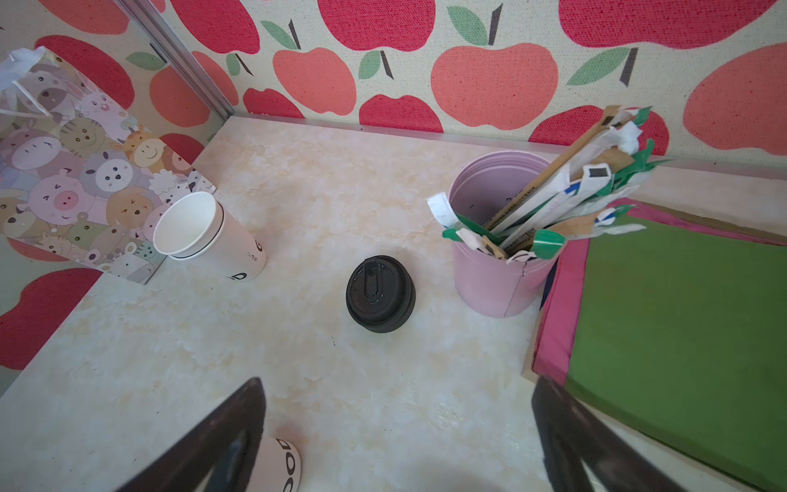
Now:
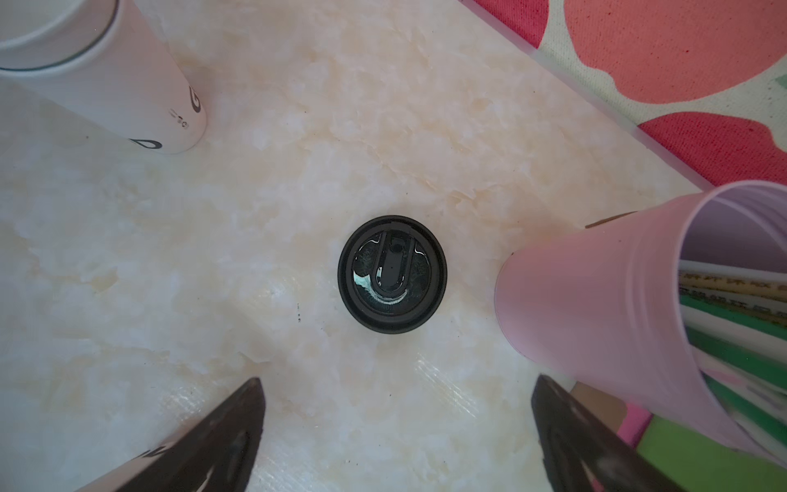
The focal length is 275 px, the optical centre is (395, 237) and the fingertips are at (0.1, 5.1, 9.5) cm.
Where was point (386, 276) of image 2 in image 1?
[369, 290]
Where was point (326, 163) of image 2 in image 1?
[331, 249]
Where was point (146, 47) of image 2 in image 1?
[235, 227]
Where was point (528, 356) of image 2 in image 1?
[490, 314]
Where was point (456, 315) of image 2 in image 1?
[432, 306]
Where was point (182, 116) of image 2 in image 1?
[253, 255]
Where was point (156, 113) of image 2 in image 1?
[242, 256]
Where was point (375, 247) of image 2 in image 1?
[360, 277]
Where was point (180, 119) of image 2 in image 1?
[253, 256]
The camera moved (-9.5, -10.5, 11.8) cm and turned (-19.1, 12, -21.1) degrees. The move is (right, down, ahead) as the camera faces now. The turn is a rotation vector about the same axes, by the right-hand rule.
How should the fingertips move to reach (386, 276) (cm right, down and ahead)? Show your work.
In image 1: (369, 290)
Lens distortion: small
Without the rotation = (369, 290) rotated by (19.1, -12, 21.1) degrees = (309, 175)
Parallax in y = 175 − 276 = -101 px
Pixels from centre = 175 − 237 = -62 px
Depth = (focal length × move down − pixels from centre × move ahead) ÷ parallax = (275 × (-10.5) − (-62) × 11.8) ÷ (-101) = (-2887.5 − (-731.6)) ÷ (-101) = -2155.9 ÷ (-101) = 21.3 cm
Right of the camera ≈ -0.7 cm
Down from the camera ≈ 2.8 cm
Offset = (right, down, depth) − fingertips = (-0.7, 2.8, 21.3) − (0.1, 5.1, 9.5) = (-0.8, -2.3, 11.8) cm
Is that point where the fingertips would close? no
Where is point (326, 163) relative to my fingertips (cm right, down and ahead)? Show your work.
In image 1: (331, 249)
Lens distortion: small, but non-square pixels can throw off triangulation
Depth ≈ 26.7 cm
Right of the camera ≈ -6.7 cm
Down from the camera ≈ -6.7 cm
Offset = (right, down, depth) − fingertips = (-6.7, -6.7, 26.7) − (0.1, 5.1, 9.5) = (-6.8, -11.8, 17.2) cm
Is that point where the fingertips would close? no
